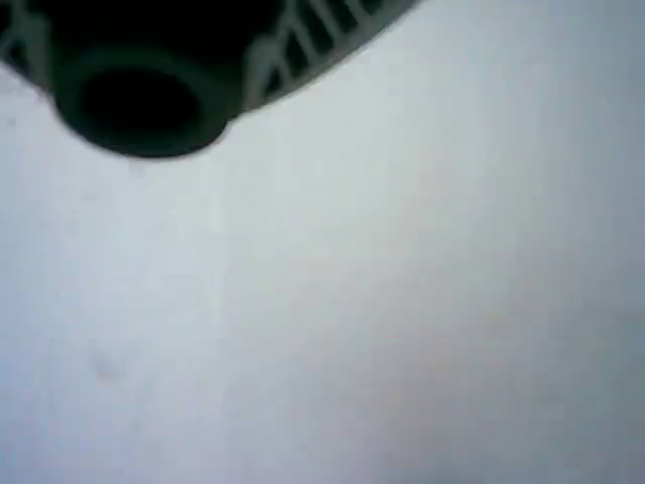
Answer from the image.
How far away from the viewer does the spot at pixel (467, 389) sit?
[1] 57 centimetres
[2] 27 centimetres
Answer: 2
How far away from the viewer does the spot at pixel (460, 223) sit?
[1] 28 centimetres
[2] 54 centimetres
Answer: 1
how far between the spot at pixel (557, 106) and the spot at pixel (467, 389)
[1] 18 centimetres
[2] 9 centimetres
Answer: 1
What's the spatial distance between the spot at pixel (238, 263) and the spot at pixel (631, 263)?
[1] 15 centimetres
[2] 40 centimetres
[3] 24 centimetres
Answer: 3
Measure how far the spot at pixel (600, 229) and the spot at pixel (460, 223) are from each other.
[1] 19 centimetres
[2] 9 centimetres
Answer: 2
